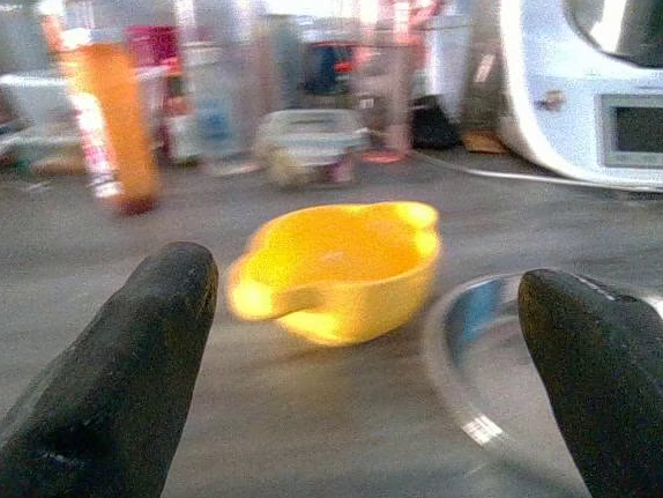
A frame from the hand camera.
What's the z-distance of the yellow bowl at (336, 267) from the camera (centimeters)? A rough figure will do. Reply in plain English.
From where the picture was taken, the yellow bowl at (336, 267) is about 31 cm away.
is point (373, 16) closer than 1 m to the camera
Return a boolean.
true
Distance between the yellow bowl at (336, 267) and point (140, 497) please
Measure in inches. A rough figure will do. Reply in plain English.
The yellow bowl at (336, 267) and point (140, 497) sit about 9 in from each other.
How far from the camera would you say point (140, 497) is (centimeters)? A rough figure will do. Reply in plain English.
Point (140, 497) has a depth from the camera of 7 cm.
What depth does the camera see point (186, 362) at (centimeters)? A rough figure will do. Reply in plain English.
The camera is separated from point (186, 362) by 8 cm.
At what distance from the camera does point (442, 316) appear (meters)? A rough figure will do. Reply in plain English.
Point (442, 316) lies at roughly 0.25 m from the camera.
